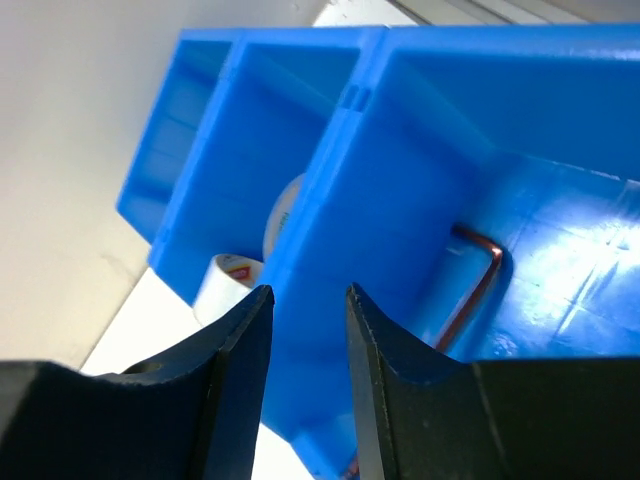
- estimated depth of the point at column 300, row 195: 20.3 cm.
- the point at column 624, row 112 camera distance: 15.0 cm.
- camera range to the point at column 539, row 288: 21.5 cm.
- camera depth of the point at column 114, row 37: 39.5 cm.
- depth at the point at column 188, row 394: 5.9 cm.
